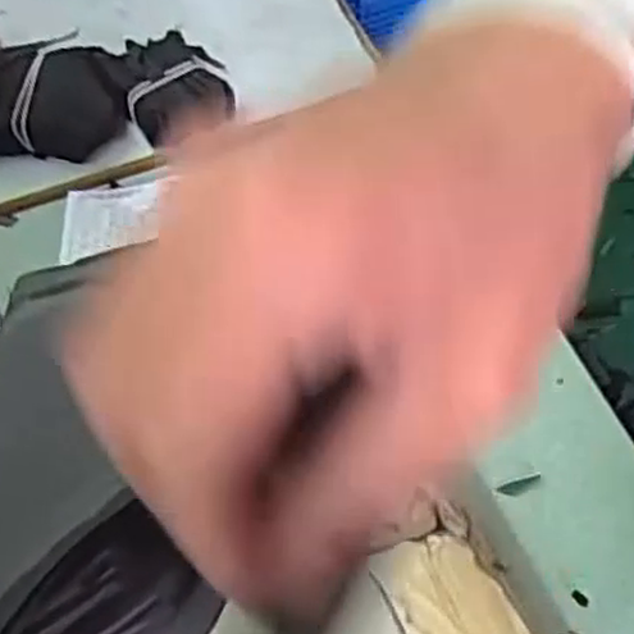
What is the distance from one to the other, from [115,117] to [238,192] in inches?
18.77

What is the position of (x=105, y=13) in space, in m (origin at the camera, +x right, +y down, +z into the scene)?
(-0.149, -0.211, 0.665)

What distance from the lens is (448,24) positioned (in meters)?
0.192

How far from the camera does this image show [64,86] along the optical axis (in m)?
0.603

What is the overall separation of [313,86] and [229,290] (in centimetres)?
49.7

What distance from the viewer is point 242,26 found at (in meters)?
0.663

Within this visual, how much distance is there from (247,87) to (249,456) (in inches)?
19.43

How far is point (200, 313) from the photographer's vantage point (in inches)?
5.98

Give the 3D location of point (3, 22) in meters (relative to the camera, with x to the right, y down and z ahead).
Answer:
(-0.220, -0.205, 0.663)

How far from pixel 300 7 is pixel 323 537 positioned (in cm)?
56.4

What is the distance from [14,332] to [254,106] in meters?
0.348

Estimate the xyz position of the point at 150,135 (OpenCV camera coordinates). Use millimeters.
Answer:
(-106, -115, 597)

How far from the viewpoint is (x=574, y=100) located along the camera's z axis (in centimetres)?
18.4

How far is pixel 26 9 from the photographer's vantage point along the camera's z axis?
0.669 m

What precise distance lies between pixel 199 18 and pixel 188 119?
4.00 inches

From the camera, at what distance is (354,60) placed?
2.067ft

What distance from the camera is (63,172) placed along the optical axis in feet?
1.935

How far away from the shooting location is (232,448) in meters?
0.155
